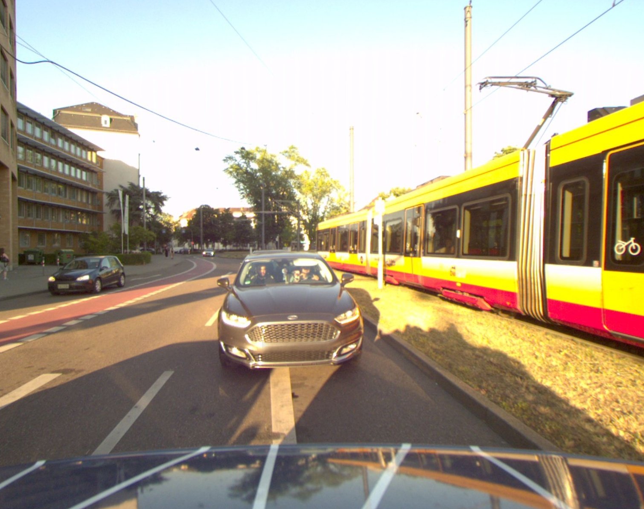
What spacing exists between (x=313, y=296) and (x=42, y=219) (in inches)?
1885

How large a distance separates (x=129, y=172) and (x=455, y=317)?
2479 inches

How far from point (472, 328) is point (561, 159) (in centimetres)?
332

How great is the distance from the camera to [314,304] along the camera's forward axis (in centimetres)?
498

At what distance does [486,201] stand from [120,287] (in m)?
14.9

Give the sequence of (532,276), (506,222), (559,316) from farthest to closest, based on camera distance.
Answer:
(506,222) → (532,276) → (559,316)

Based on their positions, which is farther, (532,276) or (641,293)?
(532,276)

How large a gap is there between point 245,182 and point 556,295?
64.8 metres

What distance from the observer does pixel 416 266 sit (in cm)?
1218

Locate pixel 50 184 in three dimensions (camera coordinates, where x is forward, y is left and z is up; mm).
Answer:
(42356, 32292, 8282)

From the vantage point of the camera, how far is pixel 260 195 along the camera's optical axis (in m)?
69.1

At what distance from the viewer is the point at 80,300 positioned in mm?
12940

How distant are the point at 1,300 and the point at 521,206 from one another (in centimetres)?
1562

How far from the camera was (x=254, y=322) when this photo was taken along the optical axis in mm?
4391

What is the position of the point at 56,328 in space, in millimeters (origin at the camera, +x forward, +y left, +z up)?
(7935, 5876, -1639)

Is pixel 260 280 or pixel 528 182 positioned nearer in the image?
pixel 260 280

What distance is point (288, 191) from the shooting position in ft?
233

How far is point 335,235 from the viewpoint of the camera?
2391cm

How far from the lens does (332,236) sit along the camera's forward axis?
978 inches

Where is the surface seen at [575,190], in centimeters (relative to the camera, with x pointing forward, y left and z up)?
(620, -363, 94)

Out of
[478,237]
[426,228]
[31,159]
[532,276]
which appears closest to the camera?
[532,276]

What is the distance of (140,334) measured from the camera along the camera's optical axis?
741 centimetres

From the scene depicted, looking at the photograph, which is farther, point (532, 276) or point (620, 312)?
point (532, 276)
